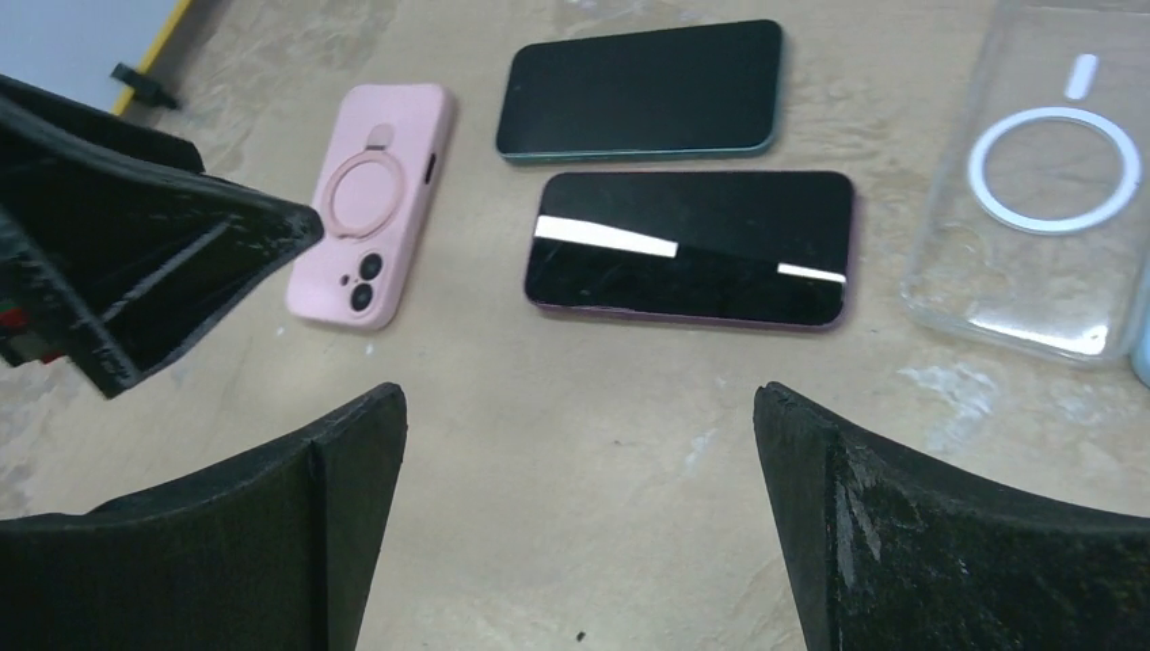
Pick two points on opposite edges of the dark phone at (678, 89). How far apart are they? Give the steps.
Physical span ~ 14.5 cm
Opposite edges: (504, 96), (779, 86)
Apparent span = sqrt((779 - 504)**2 + (96 - 86)**2) = 275 px
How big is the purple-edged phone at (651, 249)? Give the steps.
Physical span ~ 14.4 cm
Opposite edges: (530, 249), (849, 249)
Apparent span = 849 - 530 = 319 px
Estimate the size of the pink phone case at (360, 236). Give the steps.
Physical span ~ 14.8 cm
Opposite edges: (334, 323), (406, 85)
Apparent span = sqrt((406 - 334)**2 + (323 - 85)**2) = 249 px
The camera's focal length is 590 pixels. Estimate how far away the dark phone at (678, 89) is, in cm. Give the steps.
Distance from the camera = focal length * physical span / apparent span = 590 * 14.5 / 275 = 31.1 cm
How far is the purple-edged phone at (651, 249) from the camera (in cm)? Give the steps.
Distance from the camera = focal length * physical span / apparent span = 590 * 14.4 / 319 = 26.6 cm
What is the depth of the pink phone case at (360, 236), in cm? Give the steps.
Distance from the camera = focal length * physical span / apparent span = 590 * 14.8 / 249 = 35.1 cm
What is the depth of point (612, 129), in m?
0.295
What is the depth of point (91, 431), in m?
0.389
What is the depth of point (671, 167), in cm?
28.6
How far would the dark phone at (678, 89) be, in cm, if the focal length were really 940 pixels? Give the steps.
Distance from the camera = focal length * physical span / apparent span = 940 * 14.5 / 275 = 49.6 cm
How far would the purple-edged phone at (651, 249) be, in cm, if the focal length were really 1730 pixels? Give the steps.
Distance from the camera = focal length * physical span / apparent span = 1730 * 14.4 / 319 = 78.1 cm
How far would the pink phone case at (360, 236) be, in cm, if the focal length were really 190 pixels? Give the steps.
Distance from the camera = focal length * physical span / apparent span = 190 * 14.8 / 249 = 11.3 cm
